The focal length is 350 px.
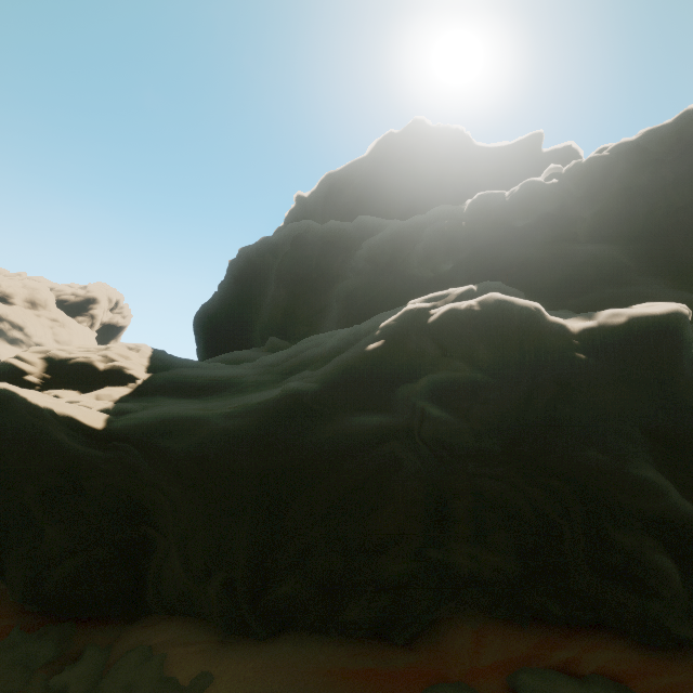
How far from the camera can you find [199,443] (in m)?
8.89

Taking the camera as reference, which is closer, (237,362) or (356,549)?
(356,549)

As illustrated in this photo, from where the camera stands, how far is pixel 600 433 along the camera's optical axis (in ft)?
24.4

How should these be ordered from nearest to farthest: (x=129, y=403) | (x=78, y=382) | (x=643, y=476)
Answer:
(x=643, y=476) < (x=129, y=403) < (x=78, y=382)

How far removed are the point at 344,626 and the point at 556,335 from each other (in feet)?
29.3

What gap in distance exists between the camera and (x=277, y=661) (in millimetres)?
8102

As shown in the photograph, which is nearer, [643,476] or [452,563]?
[643,476]

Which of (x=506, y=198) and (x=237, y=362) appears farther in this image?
(x=237, y=362)

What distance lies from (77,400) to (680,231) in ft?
83.3

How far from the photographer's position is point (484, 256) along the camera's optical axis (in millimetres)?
16828

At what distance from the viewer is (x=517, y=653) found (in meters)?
7.96

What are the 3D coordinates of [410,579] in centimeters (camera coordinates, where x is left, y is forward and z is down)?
(-157, 844, 568)

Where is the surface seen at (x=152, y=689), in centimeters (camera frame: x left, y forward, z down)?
(469, 836, 827)

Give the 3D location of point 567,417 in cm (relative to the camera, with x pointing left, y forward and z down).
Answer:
(-488, 764, 156)

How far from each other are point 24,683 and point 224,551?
7319mm

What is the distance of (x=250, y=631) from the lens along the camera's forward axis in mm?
9023

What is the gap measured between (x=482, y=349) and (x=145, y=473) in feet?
34.8

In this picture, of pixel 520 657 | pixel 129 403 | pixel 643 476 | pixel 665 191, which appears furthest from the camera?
pixel 665 191

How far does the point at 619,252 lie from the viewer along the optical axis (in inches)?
634

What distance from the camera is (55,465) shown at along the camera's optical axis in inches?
432

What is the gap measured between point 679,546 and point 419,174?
45.6m

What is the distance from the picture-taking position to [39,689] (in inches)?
373

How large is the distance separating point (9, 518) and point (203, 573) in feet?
24.9
